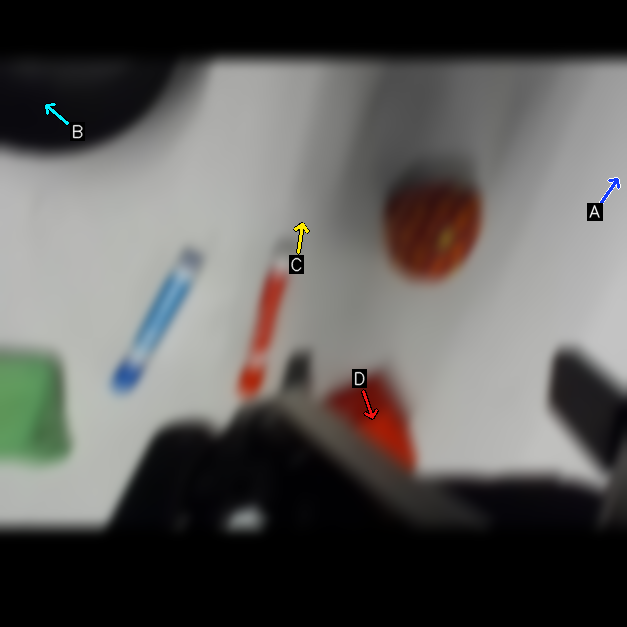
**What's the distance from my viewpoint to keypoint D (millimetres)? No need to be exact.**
329

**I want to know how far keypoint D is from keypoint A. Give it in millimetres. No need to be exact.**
241

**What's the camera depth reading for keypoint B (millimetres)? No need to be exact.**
280

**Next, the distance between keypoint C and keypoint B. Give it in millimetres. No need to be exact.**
171

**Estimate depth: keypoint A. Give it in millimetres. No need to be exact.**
297

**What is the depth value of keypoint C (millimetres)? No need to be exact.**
317

